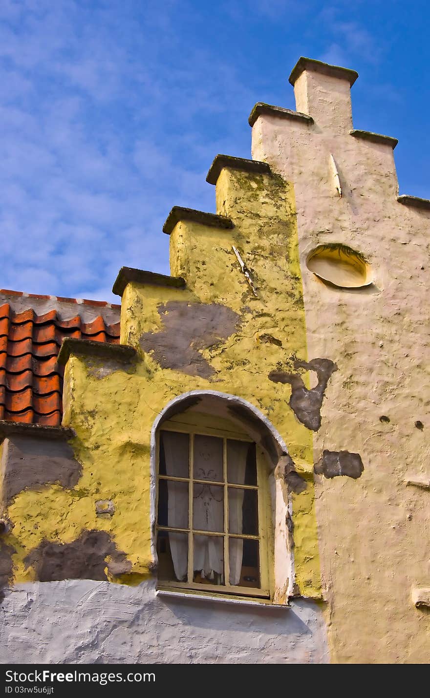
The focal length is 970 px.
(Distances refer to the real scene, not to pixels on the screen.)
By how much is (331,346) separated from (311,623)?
7.44 feet

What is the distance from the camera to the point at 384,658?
6.61 meters

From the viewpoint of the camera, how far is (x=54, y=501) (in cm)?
645

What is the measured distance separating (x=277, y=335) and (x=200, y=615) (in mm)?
2361

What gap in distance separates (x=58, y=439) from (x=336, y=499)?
2084mm

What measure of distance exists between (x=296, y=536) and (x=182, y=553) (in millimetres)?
825

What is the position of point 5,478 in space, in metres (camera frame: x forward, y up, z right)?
(6.45, -0.86, -1.40)

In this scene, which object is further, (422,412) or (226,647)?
(422,412)

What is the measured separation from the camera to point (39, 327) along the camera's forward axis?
8570 millimetres

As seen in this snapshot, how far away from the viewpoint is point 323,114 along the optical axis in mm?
9211

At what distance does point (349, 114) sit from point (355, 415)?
131 inches

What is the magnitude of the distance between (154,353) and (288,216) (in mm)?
1980

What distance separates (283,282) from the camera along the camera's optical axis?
316 inches

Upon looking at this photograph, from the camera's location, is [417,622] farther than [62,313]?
No

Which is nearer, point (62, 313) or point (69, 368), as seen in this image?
point (69, 368)

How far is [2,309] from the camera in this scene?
872cm

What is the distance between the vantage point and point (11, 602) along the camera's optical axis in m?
6.07

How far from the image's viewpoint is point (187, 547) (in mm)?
6938

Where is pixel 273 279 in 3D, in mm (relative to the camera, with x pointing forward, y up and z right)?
(7996, 578, 483)

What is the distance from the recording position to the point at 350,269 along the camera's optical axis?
27.7 feet

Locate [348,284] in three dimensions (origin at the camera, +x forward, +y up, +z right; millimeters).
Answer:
(8320, 559, 1146)
